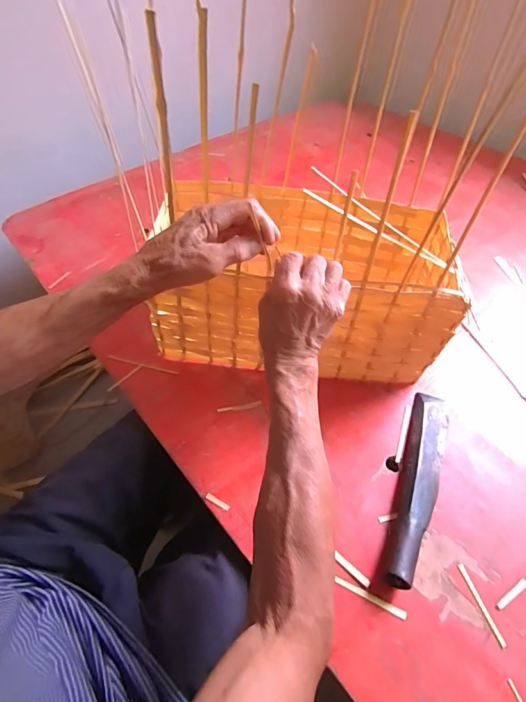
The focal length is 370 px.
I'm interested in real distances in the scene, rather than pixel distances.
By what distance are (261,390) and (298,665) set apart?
35.3 centimetres

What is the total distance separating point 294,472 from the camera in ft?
1.113

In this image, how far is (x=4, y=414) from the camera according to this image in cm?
88.5

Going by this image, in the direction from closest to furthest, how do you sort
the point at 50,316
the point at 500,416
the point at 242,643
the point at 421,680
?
the point at 242,643 < the point at 50,316 < the point at 421,680 < the point at 500,416

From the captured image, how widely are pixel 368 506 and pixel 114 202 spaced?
0.797 metres

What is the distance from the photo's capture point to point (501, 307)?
70.1 cm

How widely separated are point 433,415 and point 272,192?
414 mm

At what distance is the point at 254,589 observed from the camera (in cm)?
31.0

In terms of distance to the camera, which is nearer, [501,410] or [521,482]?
[521,482]

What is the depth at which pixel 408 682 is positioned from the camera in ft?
1.233

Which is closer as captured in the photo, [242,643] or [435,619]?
[242,643]

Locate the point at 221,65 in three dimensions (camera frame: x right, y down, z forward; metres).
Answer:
(-0.089, -0.615, 0.801)

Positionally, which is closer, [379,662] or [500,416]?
[379,662]

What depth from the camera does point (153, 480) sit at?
1.881ft

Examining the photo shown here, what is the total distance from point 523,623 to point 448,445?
204 millimetres

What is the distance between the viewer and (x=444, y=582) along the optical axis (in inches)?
16.90

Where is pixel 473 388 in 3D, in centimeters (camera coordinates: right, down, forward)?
(33.4, 6.0, 59.1)

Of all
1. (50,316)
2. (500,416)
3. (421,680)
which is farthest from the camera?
(500,416)

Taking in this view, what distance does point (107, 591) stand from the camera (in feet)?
1.348

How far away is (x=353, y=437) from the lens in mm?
540

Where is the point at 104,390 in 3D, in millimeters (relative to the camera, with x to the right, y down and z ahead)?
(-492, 122, 1151)

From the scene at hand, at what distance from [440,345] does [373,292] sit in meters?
0.136

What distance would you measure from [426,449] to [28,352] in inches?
19.15
